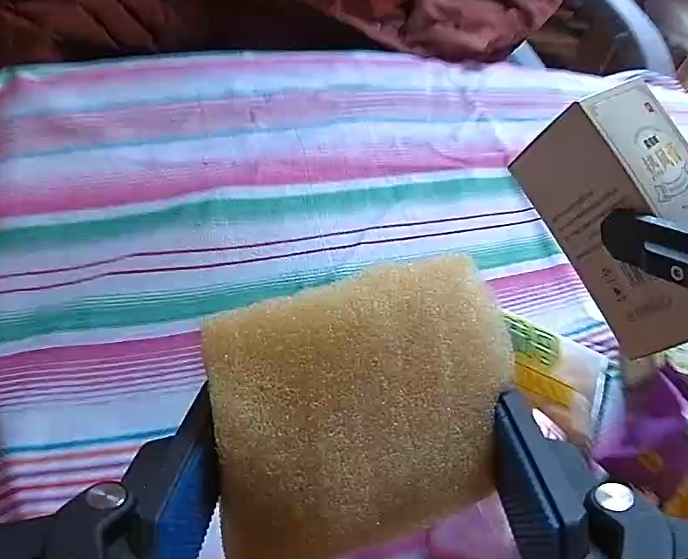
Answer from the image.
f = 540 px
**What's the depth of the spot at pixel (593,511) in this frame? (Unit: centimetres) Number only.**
7.1

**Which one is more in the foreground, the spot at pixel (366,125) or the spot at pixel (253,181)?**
spot at pixel (253,181)

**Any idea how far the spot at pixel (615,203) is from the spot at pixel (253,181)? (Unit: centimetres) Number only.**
17.1

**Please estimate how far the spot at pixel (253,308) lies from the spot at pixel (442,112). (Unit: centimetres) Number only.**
25.7

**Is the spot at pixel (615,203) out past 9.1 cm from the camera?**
yes

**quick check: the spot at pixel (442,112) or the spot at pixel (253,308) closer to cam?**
spot at pixel (253,308)

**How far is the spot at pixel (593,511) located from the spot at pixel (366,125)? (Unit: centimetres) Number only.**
26.7

